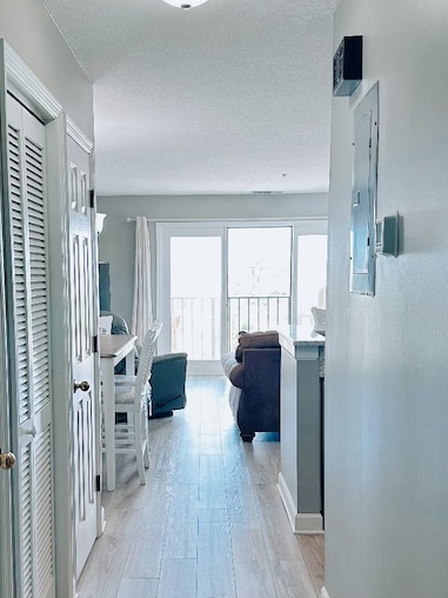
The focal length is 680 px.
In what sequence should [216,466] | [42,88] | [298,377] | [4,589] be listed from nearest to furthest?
1. [4,589]
2. [42,88]
3. [298,377]
4. [216,466]

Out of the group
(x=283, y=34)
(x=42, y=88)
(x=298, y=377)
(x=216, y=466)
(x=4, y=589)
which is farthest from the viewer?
(x=216, y=466)

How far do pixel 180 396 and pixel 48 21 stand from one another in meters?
4.78

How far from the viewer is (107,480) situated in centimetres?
443

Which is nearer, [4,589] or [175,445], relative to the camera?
[4,589]

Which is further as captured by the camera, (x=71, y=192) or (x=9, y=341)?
(x=71, y=192)

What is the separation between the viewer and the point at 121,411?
4647 mm

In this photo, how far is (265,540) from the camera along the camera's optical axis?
3.59 metres

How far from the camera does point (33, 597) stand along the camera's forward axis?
2353 mm

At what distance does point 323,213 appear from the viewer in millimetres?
9121

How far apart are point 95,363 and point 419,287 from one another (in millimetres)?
2292

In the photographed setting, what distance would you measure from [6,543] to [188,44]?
7.25ft

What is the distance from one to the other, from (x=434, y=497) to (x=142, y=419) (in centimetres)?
346

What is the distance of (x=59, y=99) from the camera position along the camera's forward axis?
2.79 meters

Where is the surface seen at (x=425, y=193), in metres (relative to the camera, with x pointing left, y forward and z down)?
(-0.45, 1.58, -0.23)

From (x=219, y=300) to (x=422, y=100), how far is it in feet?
25.0

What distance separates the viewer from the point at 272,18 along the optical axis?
2.77 metres

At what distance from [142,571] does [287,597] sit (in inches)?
27.9

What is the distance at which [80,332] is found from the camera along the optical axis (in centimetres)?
319

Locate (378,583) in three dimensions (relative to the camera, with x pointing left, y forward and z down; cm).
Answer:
(-44, 194, 81)

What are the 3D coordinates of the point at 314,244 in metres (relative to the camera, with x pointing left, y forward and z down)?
(-1.19, 9.19, -0.71)

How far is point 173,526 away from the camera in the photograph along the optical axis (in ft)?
12.4

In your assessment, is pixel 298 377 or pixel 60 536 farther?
pixel 298 377
